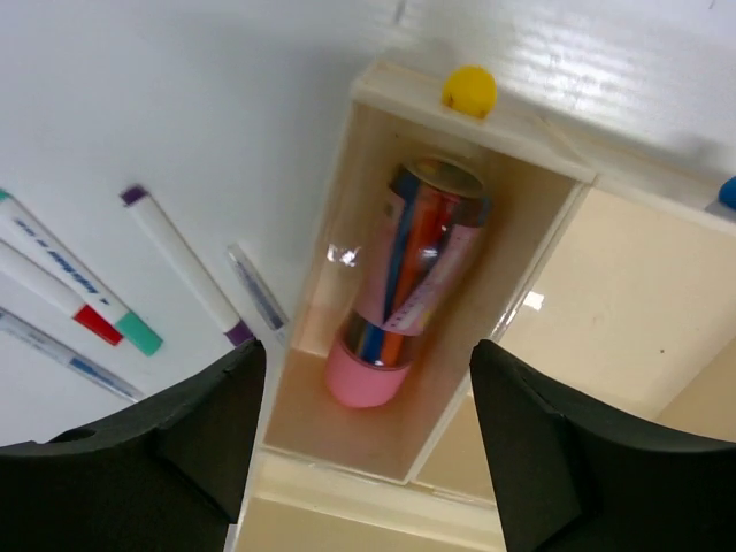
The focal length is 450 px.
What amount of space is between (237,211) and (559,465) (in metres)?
0.20

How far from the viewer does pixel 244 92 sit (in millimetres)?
200

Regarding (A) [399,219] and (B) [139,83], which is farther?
(B) [139,83]

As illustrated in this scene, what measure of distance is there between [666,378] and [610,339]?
46mm

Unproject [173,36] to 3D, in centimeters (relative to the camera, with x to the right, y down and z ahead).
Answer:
(-8.6, -10.4, 19.0)

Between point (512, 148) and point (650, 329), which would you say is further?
point (650, 329)

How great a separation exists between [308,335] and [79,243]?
13.9 cm

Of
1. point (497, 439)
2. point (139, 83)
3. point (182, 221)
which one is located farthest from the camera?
point (182, 221)

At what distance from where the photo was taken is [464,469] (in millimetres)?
234

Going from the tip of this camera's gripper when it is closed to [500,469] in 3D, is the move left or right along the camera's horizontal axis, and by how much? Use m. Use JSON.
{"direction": "right", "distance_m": 0.035}

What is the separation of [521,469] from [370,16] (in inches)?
6.72

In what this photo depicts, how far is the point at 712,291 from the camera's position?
0.735 feet

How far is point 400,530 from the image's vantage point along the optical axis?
364mm

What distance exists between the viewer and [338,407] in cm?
24.1

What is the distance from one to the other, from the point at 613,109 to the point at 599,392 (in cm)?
16.3

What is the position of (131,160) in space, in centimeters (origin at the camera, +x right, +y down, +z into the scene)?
(-12.2, -6.0, 22.3)

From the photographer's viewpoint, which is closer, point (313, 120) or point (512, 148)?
point (512, 148)

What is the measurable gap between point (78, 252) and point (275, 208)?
4.91 inches

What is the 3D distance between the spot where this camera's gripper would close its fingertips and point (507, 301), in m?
0.05

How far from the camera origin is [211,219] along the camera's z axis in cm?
23.6

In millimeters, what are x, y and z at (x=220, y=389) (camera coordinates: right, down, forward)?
(-36, 25, 104)

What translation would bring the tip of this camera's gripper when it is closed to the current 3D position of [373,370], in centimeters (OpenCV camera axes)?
(0.1, 2.1, 6.8)

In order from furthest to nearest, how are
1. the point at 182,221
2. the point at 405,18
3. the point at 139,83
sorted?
the point at 182,221 > the point at 139,83 > the point at 405,18

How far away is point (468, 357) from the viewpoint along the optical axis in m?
0.18

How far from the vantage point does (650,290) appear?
227 mm

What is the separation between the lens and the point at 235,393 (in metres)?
0.12

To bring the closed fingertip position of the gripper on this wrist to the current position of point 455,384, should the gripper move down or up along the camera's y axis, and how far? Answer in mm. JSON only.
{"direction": "down", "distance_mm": 22}
